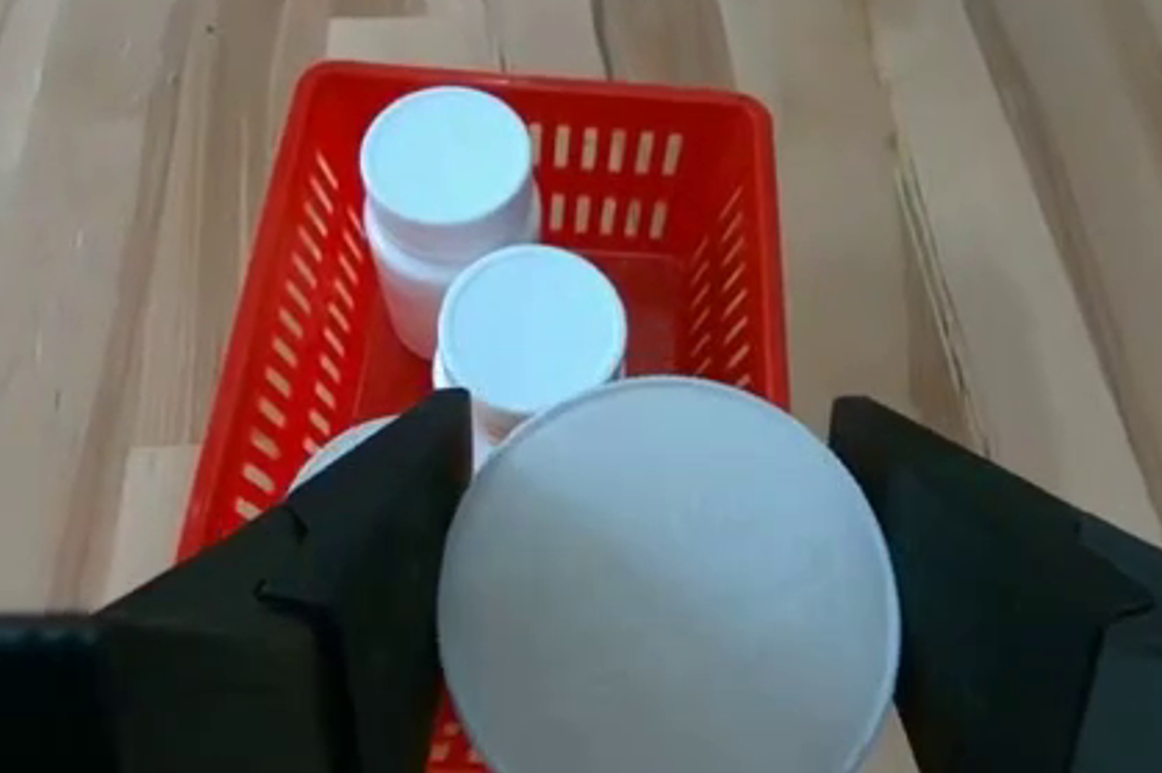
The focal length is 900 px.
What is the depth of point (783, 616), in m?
0.076
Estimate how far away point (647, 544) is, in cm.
7.8
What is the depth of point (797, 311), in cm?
25.4
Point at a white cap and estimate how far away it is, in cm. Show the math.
Position in the image: (666, 597)
Opposite edges: (442, 576), (894, 576)
Size in pixels = 894 - 442 = 452 px
Real size ≈ 3.9 cm
Distance from the camera = focal length · real size / size in pixels = 900 · 3.9 / 452 = 7.8 cm
